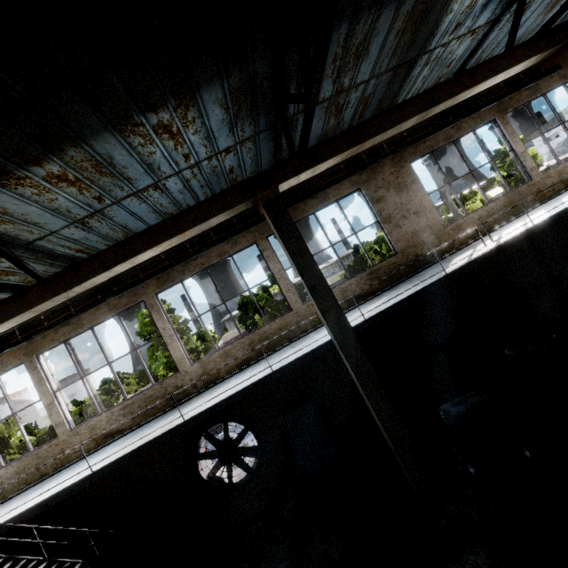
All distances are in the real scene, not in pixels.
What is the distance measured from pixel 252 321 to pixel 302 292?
5733mm

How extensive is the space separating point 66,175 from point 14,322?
350cm

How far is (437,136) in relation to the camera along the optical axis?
10117 millimetres

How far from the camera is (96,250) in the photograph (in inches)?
345

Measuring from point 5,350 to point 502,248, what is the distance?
14638 mm

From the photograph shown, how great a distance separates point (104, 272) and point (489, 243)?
32.9 ft

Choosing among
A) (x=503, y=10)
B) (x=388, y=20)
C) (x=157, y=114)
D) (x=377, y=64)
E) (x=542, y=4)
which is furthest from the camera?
(x=542, y=4)

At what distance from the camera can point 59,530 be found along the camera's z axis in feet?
27.9

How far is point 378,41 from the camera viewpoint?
648 cm

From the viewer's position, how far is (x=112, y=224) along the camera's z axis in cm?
788

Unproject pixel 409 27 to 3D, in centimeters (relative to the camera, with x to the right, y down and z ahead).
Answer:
(291, -594, 659)

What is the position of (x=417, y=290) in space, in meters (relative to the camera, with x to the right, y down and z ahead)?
(3.31, 0.17, 7.05)

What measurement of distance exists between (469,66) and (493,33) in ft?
3.96

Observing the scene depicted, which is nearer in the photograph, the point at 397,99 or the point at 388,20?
the point at 388,20

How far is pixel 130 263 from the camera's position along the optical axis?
6.43 metres

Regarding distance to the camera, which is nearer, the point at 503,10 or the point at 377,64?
the point at 377,64

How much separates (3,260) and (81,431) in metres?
5.47

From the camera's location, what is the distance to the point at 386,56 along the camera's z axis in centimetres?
712

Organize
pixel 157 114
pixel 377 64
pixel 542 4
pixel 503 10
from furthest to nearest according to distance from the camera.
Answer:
1. pixel 542 4
2. pixel 503 10
3. pixel 377 64
4. pixel 157 114

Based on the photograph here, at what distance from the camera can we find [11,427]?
119 ft

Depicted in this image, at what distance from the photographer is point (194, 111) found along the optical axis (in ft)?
18.7

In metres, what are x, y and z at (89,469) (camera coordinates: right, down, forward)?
(-4.72, 4.48, 6.88)

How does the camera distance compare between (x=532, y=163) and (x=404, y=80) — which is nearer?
(x=404, y=80)
